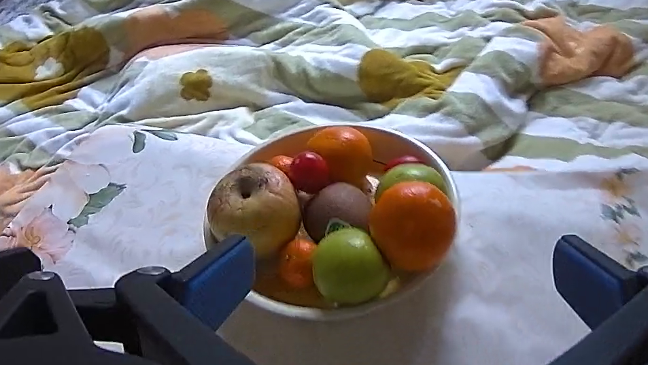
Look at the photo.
Question: If the robot picked up the bowl near (281, 299) and carried it over to the big orange near (413, 223), would it move up or down in the image?
Answer: up

Question: Could you check if the wrinkled brownish apple is to the left or right of the big orange near (413, 223) in this image?
Answer: left

Question: Assuming the bowl near (281, 299) stays put, should the wrinkled brownish apple be carried down or up in the picture to reach it?
Answer: down

Question: Given that the bowl near (281, 299) won't move, must the big orange near (413, 223) go left or right to reach it?
Answer: left

